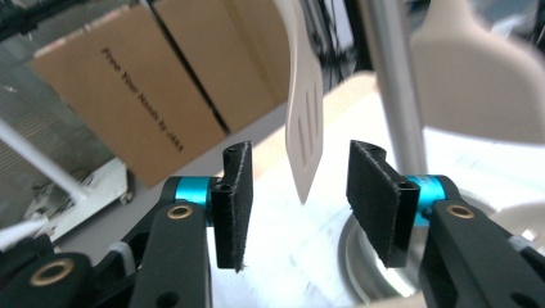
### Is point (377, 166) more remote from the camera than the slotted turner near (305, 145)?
nope

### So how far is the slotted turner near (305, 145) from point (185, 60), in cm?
approx. 162.8 cm

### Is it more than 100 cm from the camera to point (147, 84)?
yep

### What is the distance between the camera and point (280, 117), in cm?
approx. 183.0 cm

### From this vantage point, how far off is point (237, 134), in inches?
approx. 74.9 in

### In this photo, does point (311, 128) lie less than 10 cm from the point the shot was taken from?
nope

